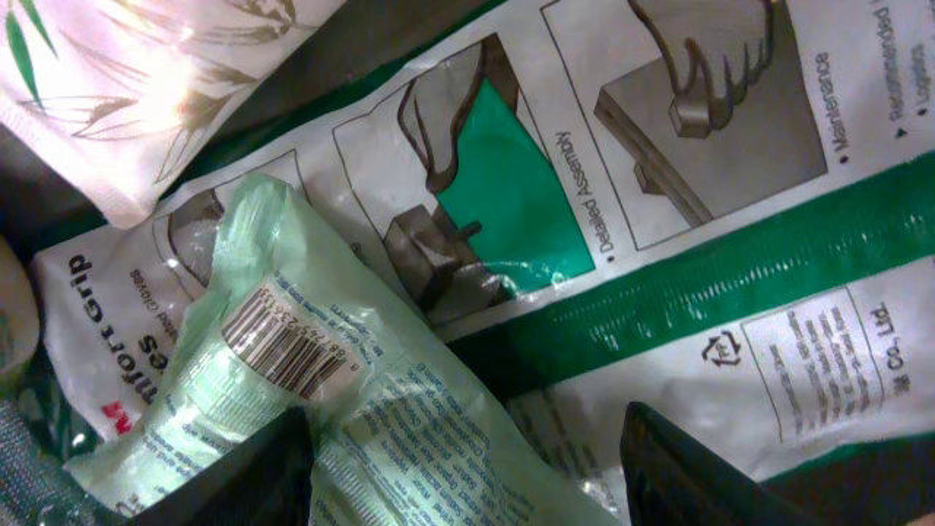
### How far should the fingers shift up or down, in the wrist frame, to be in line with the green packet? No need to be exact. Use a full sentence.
The gripper-frame vertical offset from the gripper line to the green packet comes out to 0.02m up.

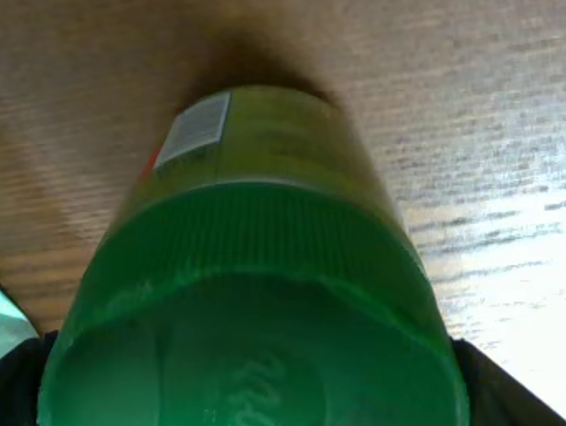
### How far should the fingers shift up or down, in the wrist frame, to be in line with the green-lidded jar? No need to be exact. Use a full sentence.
The gripper-frame vertical offset from the gripper line to the green-lidded jar comes out to 0.02m up.

